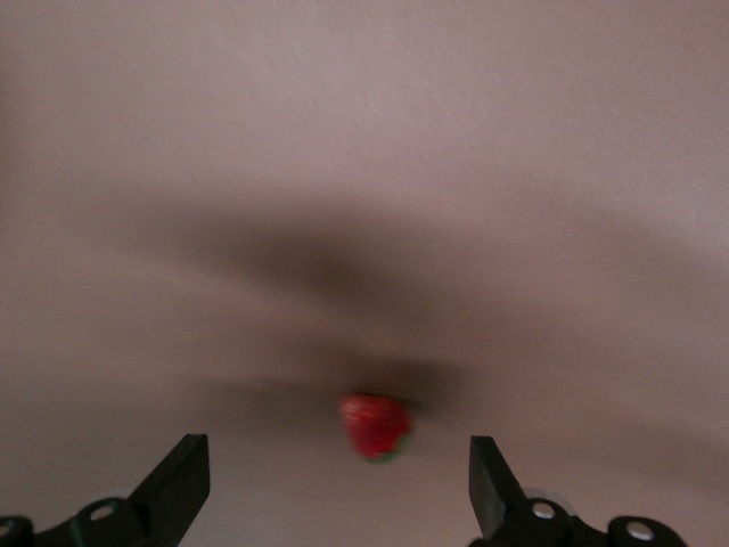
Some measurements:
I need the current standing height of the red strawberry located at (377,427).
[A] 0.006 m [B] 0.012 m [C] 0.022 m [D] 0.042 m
[C] 0.022 m
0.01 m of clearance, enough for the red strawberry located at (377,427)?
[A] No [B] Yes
[A] No
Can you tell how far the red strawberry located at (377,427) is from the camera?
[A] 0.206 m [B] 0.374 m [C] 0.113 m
[A] 0.206 m
